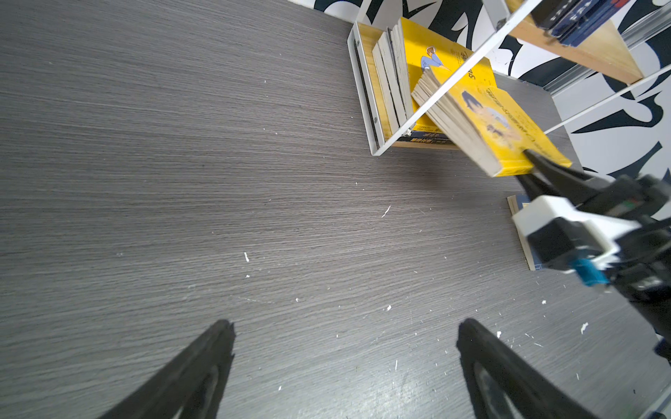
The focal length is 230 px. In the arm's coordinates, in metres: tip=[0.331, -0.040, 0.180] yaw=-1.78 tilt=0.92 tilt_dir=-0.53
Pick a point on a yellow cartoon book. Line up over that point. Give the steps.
Yellow cartoon book: pixel (476, 114)
Spot straight below the gripper: (279, 317)
Error right in the image ≈ 0.178 m
Error up in the image ≈ 0.192 m
Image right, in the arm's axes = (cos(yaw), sin(yaw)) = (cos(-1.78), sin(-1.78)) = (-0.208, -0.978)
Image up, in the arm's axes = (-sin(yaw), cos(yaw)) = (0.978, -0.208)
Move = error right · image right + error up · image up = 0.178 · (-0.208, -0.978) + 0.192 · (0.978, -0.208) = (0.151, -0.214) m
Target = tip + move = (0.331, -0.040) + (0.151, -0.214) = (0.482, -0.254) m
Distance to move = √(0.151² + (-0.214)²) = 0.262 m
Lined up already (within 0.02 m)? 0.262 ≥ 0.02, so no
